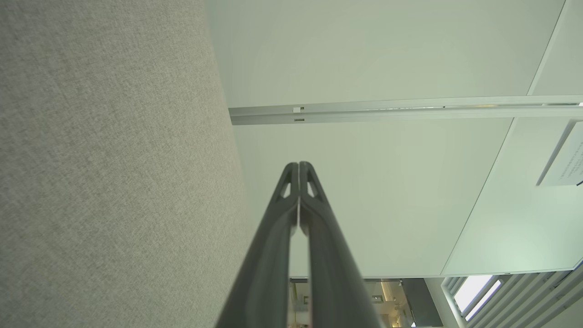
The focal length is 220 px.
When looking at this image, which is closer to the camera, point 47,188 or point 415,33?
point 47,188

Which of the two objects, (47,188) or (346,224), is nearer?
(47,188)

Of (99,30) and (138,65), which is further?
(138,65)

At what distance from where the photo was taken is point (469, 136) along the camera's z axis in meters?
0.709

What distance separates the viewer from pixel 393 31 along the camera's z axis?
58.1cm

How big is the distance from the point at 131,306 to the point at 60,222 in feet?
0.324

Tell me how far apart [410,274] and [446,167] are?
0.660m

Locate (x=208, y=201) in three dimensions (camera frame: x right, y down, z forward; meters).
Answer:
(-0.118, 0.065, 0.309)

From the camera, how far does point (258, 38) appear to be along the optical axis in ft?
2.077

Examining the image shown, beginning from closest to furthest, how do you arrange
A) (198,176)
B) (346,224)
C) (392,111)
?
(198,176) → (392,111) → (346,224)

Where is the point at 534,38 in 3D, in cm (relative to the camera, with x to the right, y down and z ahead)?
(64.3, -30.9, 55.1)

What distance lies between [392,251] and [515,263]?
620 mm

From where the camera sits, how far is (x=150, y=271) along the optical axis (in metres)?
0.196

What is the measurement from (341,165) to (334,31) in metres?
0.439

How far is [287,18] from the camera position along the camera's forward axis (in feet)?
1.963

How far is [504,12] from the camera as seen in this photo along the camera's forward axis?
20.84 inches

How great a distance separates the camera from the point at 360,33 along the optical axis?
59.3cm

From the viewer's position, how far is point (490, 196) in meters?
0.823

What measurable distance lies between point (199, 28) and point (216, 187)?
0.748ft

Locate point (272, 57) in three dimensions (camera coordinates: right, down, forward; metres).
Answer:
(-0.060, -0.288, 0.655)

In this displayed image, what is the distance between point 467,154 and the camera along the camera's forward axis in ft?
2.443

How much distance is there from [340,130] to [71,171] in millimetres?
693

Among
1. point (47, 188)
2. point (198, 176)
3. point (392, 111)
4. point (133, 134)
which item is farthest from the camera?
point (392, 111)
